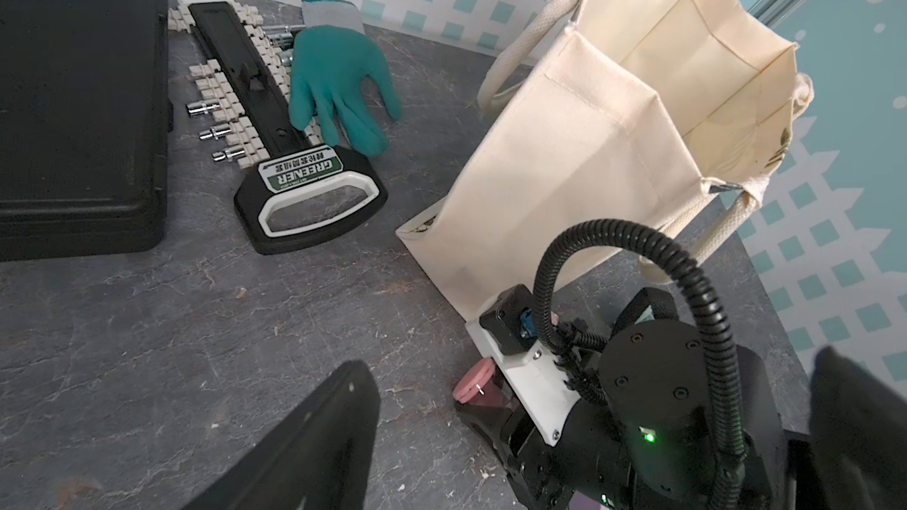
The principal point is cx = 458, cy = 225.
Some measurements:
Report x, y, z in cm for the handle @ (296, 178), relative to the camera, with axes x right, y down, z forward.
-13.9, -3.2, 37.2
